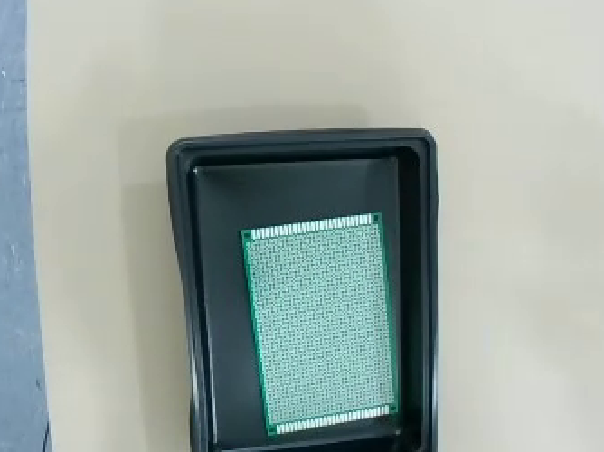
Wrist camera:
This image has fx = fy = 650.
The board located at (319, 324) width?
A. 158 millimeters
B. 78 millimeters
B.
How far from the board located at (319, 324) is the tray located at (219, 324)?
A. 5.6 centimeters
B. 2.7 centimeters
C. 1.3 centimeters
A.
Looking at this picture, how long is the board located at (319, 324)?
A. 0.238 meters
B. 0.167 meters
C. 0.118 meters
C.
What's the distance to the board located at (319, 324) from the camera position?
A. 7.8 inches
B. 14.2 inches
B.
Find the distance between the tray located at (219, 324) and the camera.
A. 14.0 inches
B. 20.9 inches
A.
